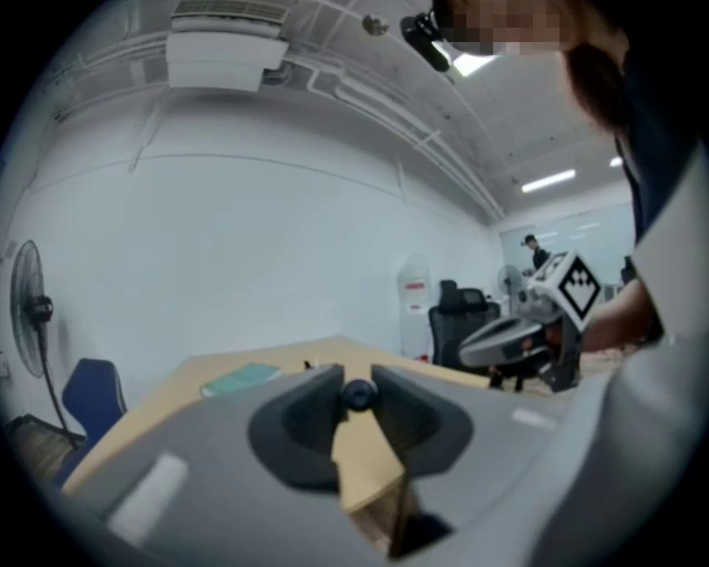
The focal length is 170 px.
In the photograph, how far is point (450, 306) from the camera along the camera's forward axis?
3.457 ft

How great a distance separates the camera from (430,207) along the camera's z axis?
2124 mm

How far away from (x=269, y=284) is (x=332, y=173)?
3.630ft

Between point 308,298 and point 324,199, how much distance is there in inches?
31.53

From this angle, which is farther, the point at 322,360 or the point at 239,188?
the point at 239,188

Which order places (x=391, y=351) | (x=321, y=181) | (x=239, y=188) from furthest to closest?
(x=391, y=351)
(x=321, y=181)
(x=239, y=188)

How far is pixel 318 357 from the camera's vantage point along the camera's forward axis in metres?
0.767

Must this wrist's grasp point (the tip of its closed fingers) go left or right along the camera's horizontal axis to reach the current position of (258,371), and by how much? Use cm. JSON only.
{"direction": "left", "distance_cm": 36.8}

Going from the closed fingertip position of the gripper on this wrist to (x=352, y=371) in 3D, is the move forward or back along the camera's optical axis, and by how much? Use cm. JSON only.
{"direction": "forward", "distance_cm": 47.8}

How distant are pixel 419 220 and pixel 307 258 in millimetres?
1497

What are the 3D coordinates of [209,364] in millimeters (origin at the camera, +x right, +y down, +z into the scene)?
(-702, 394, 603)

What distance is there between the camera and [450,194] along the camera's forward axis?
104.18 inches

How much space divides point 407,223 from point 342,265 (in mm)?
1003

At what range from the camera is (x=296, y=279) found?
109.7cm

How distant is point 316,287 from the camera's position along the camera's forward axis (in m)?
1.168

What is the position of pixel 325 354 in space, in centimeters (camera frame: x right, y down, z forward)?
(-15.5, 36.1, 79.3)

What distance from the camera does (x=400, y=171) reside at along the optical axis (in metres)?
1.841

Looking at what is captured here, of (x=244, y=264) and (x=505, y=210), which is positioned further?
(x=505, y=210)

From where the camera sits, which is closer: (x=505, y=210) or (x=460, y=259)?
(x=460, y=259)

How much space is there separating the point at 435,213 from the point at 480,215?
2579 mm

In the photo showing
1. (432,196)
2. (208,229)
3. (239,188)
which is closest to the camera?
(208,229)

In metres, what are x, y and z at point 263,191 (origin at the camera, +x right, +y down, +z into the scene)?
(-0.661, -0.659, 1.012)

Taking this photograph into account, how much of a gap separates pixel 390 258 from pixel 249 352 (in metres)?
1.371

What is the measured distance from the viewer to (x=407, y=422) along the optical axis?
0.064m

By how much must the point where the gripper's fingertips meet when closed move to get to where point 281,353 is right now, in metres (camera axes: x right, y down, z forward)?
(-0.409, 0.330, 0.714)

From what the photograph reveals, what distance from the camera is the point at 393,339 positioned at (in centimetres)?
150.7

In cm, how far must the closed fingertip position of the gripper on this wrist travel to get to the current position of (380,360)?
62.9
